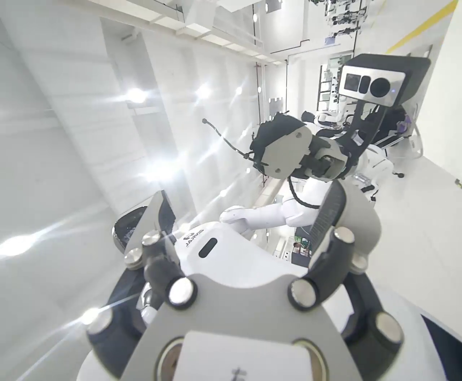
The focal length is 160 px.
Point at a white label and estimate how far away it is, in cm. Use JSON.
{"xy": [207, 356], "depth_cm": 4.3}
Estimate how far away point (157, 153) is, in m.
4.726
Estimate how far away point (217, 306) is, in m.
0.053
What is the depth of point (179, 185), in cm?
521.5
